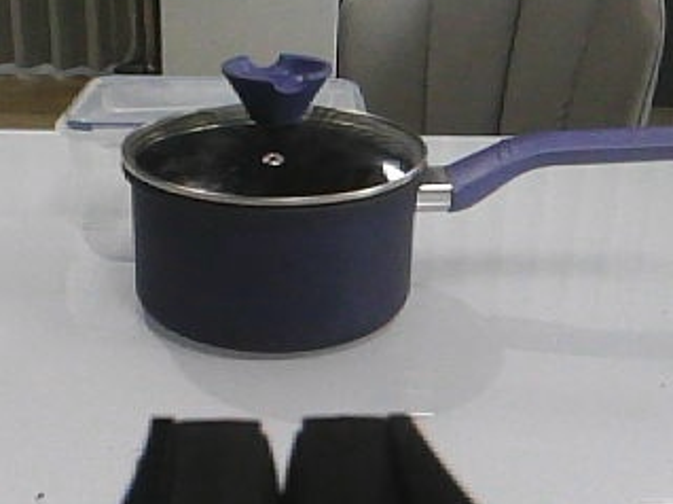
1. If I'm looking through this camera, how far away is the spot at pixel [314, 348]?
roughly 55.4 cm
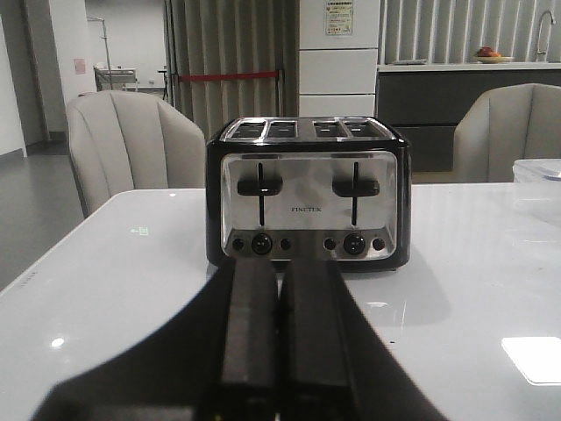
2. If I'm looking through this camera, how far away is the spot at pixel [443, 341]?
roughly 42.7 cm
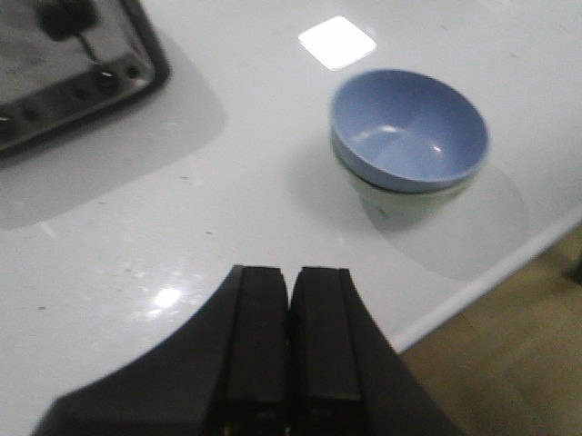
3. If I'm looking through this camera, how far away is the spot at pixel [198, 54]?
roughly 58.5 cm
